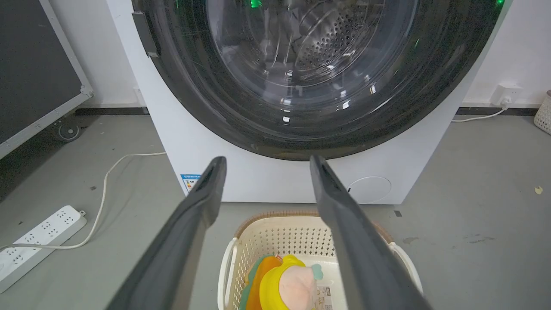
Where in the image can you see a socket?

column 503, row 92

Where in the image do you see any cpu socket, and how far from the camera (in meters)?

I'd need a view that shows the cpu socket, and this one doesn't.

